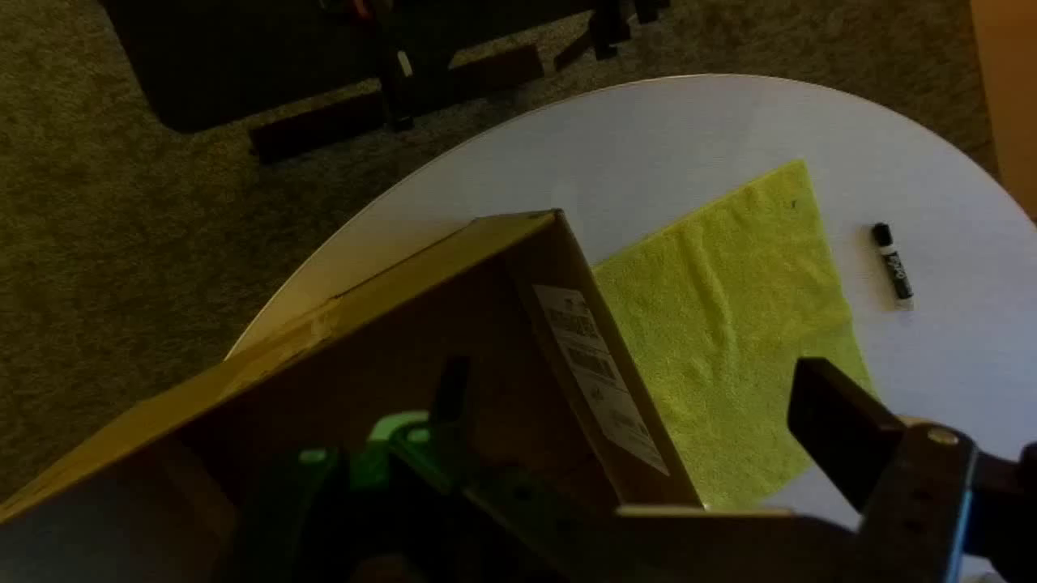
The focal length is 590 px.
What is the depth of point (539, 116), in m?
0.624
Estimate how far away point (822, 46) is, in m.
1.541
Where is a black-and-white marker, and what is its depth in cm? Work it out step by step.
Location: (894, 262)
Endpoints: (877, 222), (907, 304)
Span in pixels = √((907 − 877)² + (304 − 222)²) = 87 px
Physical span ≈ 11.4 cm
Depth = focal length × physical span / span in pixels = 590 × 11.4 / 87 = 77.3 cm
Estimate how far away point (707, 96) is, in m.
0.659
